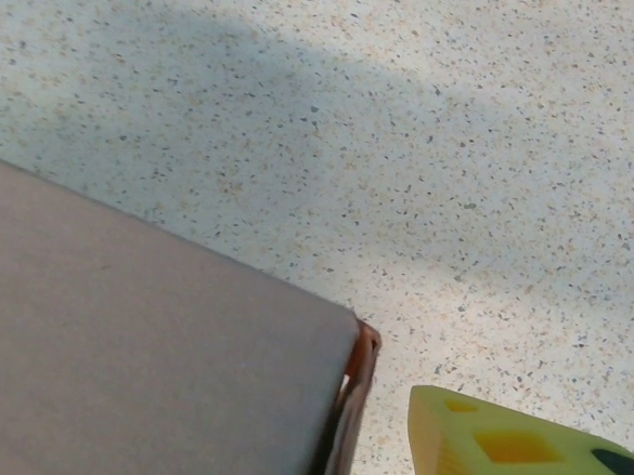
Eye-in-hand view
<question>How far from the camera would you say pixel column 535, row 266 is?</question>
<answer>0.25 m</answer>
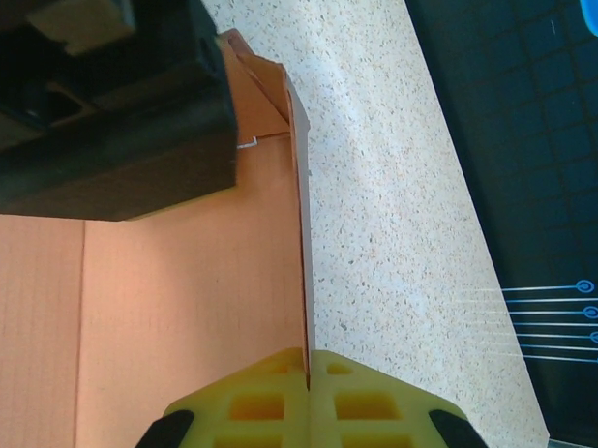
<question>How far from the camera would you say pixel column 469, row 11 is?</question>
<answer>0.40 m</answer>
